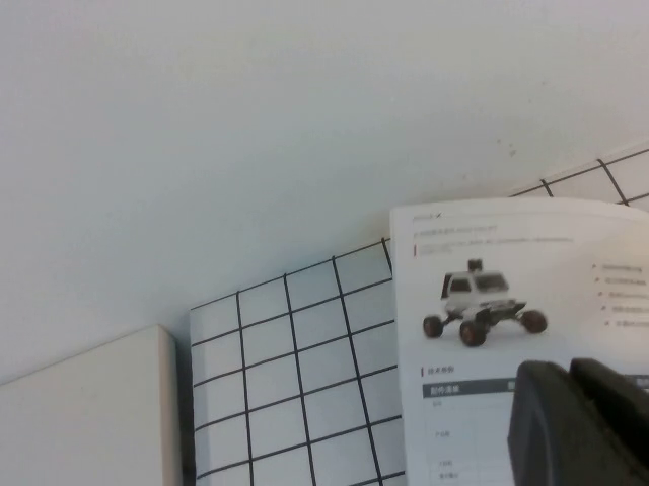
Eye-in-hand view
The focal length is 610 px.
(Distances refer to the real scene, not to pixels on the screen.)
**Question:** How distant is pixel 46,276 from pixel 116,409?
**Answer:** The distance is about 147 mm.

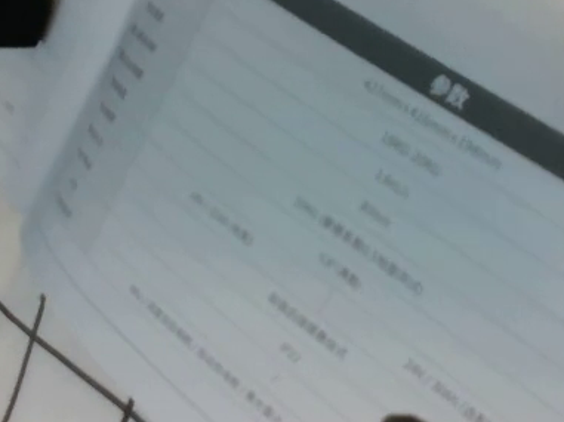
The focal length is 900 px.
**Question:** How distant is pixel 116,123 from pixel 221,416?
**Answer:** The distance is about 97 mm.

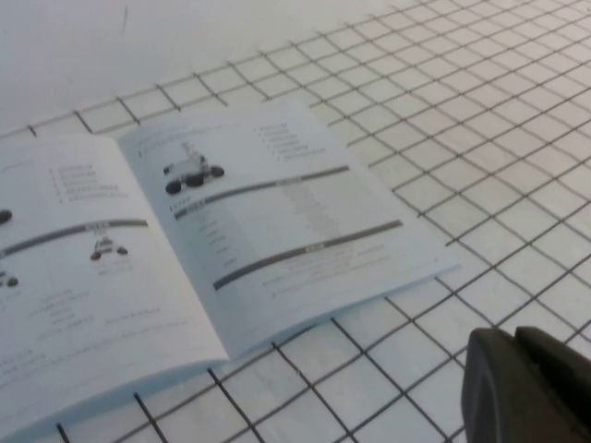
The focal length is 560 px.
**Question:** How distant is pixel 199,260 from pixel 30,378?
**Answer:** The distance is about 146 mm.

